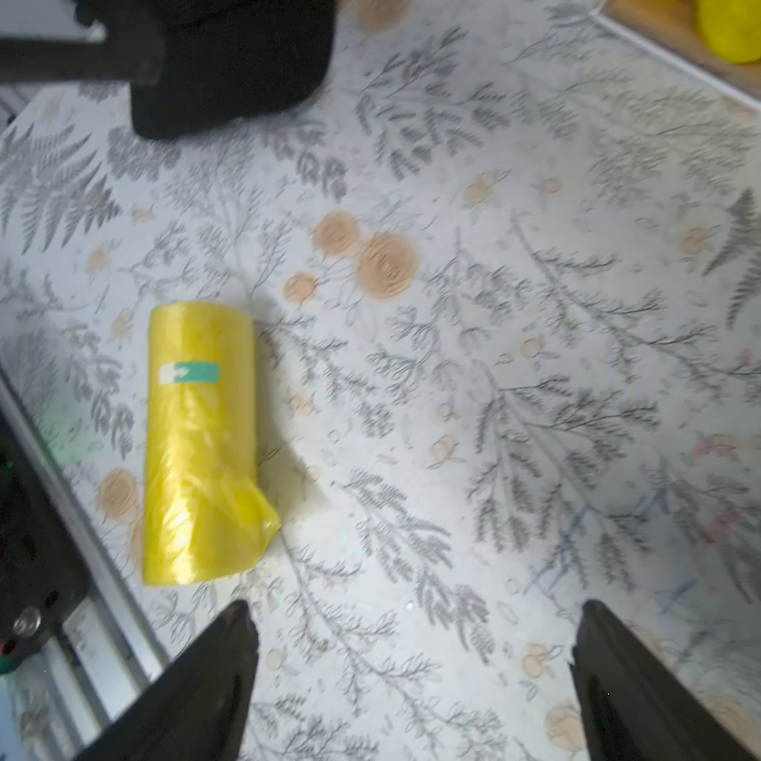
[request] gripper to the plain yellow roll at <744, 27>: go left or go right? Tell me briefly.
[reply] I'm going with right.
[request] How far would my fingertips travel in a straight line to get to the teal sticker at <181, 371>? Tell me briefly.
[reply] Roughly 6.8 in.
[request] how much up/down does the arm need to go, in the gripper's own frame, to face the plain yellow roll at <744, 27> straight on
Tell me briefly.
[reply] Nudge it 5.4 in up.
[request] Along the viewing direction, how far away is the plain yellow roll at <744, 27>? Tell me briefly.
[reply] That's 7.8 in.
